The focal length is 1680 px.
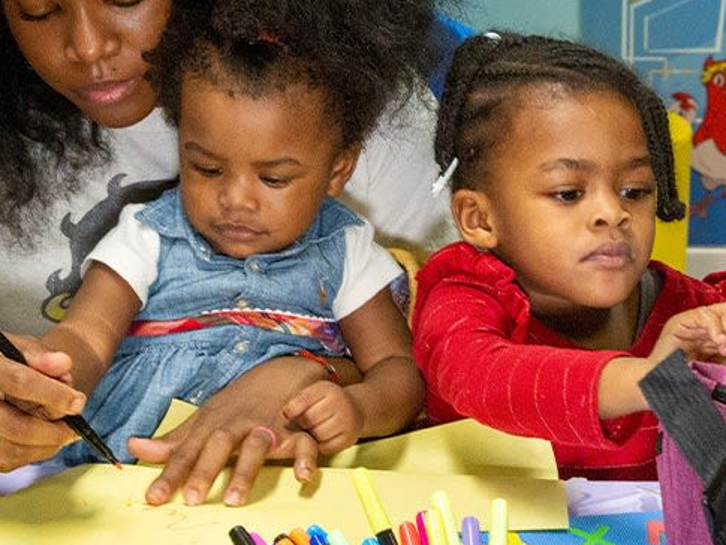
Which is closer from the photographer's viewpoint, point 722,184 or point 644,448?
point 644,448

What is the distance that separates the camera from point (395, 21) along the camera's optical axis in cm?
179

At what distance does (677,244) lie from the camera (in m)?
2.39

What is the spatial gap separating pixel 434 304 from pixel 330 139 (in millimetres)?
198

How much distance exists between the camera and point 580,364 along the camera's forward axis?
4.95 ft

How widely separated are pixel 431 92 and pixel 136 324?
1.61ft

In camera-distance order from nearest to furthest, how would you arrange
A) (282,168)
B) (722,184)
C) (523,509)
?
(523,509) < (282,168) < (722,184)

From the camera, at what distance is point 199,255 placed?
174 centimetres

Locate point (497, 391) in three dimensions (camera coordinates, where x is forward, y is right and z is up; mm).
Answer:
(1553, 125, -110)

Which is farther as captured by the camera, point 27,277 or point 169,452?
point 27,277

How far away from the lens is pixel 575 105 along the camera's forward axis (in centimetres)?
172

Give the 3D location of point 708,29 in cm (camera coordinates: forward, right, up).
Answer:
(425, 89, 63)

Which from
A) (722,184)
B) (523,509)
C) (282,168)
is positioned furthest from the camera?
(722,184)

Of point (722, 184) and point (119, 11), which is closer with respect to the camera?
point (119, 11)

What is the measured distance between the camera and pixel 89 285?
1.73 metres

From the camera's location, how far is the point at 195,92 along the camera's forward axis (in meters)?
1.67

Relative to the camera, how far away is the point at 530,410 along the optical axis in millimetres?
1522

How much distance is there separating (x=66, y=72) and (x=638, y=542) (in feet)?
2.50

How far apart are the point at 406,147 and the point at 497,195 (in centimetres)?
28

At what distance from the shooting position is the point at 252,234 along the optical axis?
1722 millimetres

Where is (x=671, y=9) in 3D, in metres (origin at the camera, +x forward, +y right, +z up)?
(4.25, 0.79, 0.68)

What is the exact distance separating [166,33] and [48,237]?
28cm

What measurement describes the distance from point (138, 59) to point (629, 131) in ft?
1.66
